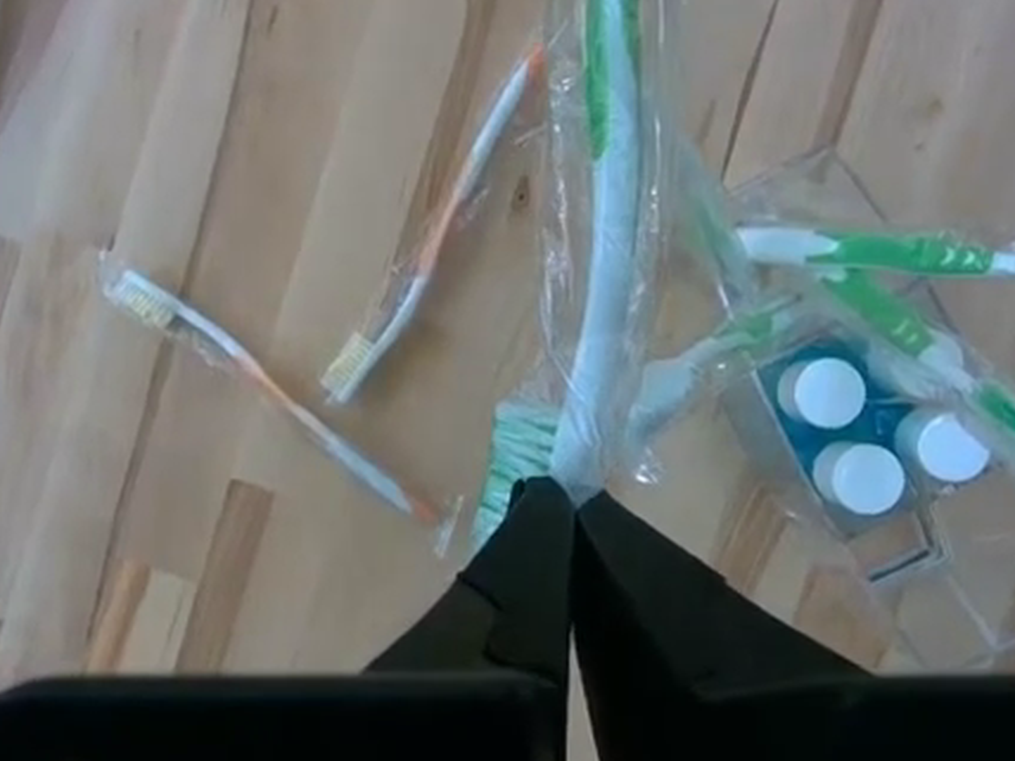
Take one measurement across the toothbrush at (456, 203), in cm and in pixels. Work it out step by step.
Real span: about 17.9 cm
Endpoints: (332, 404), (542, 66)
Span in the image = sqrt((542 - 332)^2 + (404 - 66)^2) = 398 px
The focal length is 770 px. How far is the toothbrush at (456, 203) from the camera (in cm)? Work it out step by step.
Distance from the camera = focal length * real span / span in the image = 770 * 17.9 / 398 = 34.6 cm
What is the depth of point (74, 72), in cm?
36.1
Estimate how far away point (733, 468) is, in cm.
34.1
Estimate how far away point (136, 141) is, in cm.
36.0
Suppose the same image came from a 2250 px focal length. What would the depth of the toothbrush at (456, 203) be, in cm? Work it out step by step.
Distance from the camera = focal length * real span / span in the image = 2250 * 17.9 / 398 = 101.2 cm
